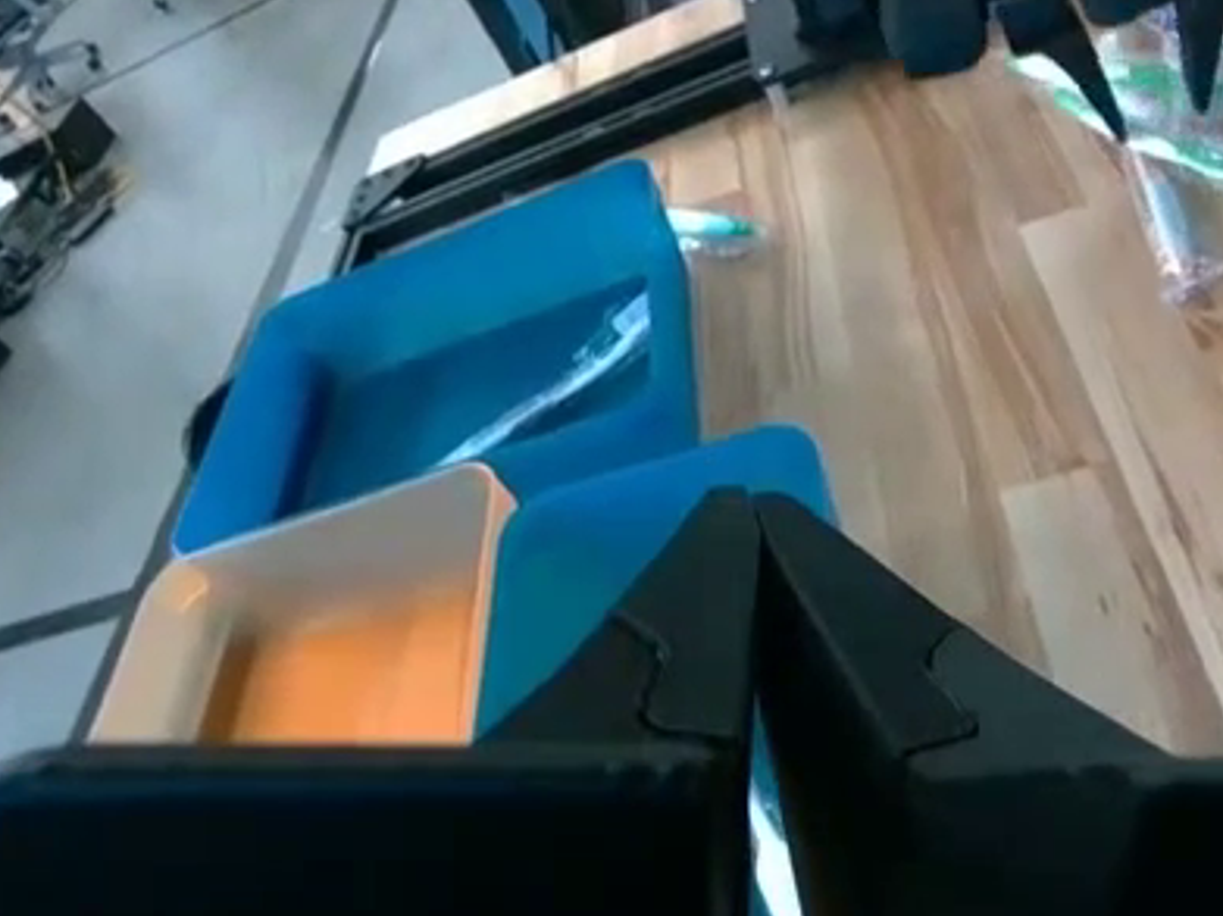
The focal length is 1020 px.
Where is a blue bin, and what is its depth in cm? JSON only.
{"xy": [398, 354], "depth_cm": 62.1}
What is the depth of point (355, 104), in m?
3.578
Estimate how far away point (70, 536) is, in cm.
246.8
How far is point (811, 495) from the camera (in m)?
0.367
